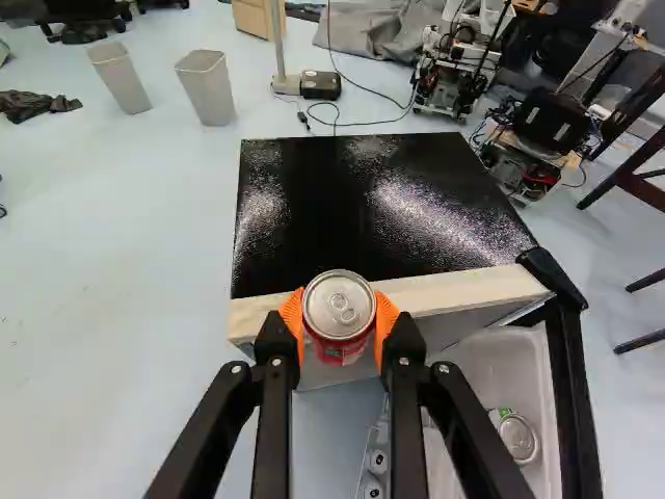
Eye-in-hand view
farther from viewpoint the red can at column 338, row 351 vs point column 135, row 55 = point column 135, row 55
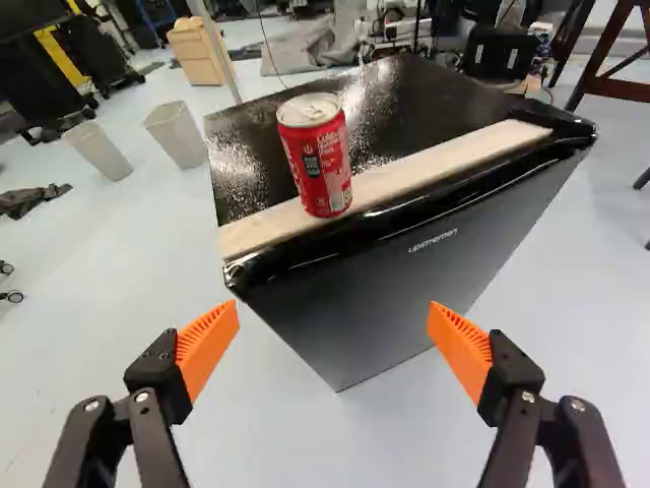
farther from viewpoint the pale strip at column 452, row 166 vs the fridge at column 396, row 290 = fridge
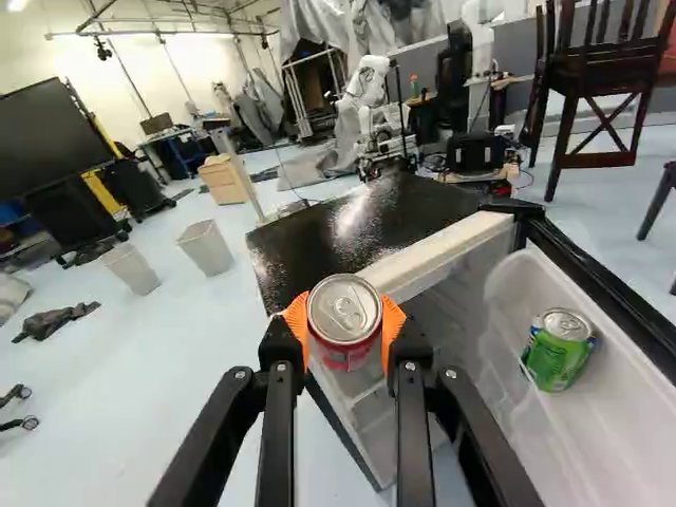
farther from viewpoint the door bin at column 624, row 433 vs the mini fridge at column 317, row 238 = mini fridge
